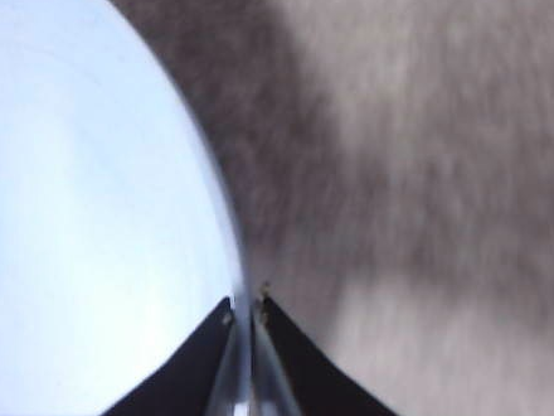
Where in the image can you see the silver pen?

I can't see the silver pen here.

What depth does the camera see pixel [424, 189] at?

about 13.4 centimeters

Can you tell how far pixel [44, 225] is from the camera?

about 16.9 centimeters

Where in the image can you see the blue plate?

[22, 192]

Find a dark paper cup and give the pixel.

I can't find the dark paper cup in this picture.

